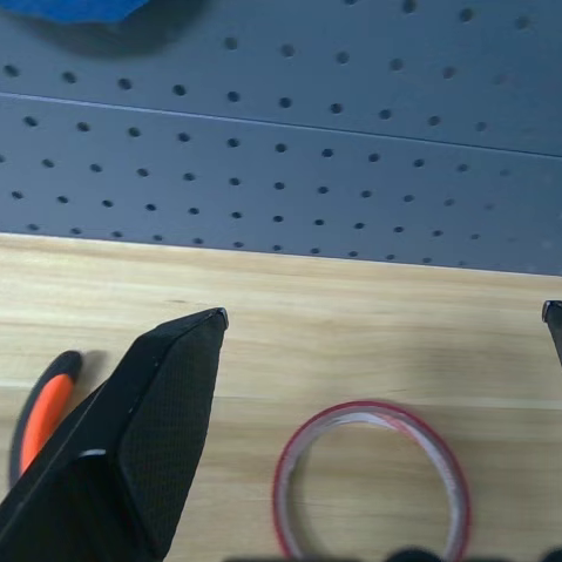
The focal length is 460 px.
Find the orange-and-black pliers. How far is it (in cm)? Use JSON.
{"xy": [48, 399], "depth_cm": 19.9}
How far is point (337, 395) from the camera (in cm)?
24.4
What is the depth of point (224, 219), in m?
0.278
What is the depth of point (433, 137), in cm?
24.1
